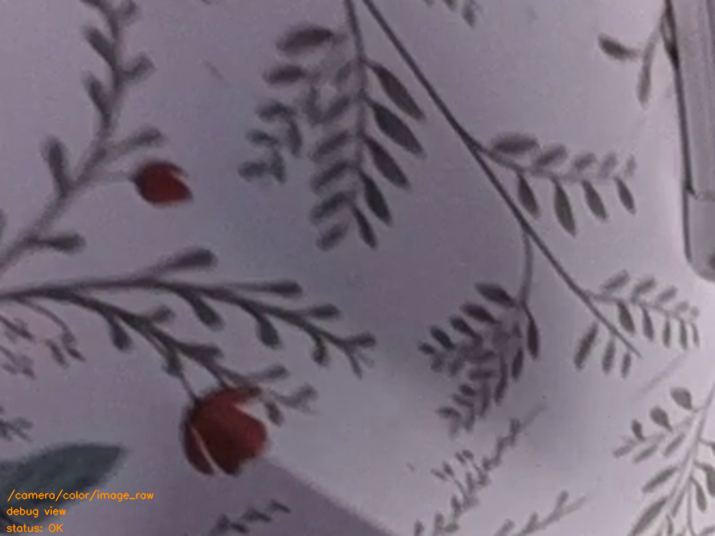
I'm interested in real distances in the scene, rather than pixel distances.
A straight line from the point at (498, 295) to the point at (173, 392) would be 47 millimeters long.
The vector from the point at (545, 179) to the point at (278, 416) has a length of 50 millimeters.
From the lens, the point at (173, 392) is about 88 millimeters away.
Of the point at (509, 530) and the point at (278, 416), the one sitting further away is the point at (509, 530).
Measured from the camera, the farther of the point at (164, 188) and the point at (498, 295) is the point at (498, 295).
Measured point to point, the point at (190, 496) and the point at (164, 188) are 40 millimeters apart.
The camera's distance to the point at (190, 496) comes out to 92 millimeters.
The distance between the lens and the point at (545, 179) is 103 millimeters.
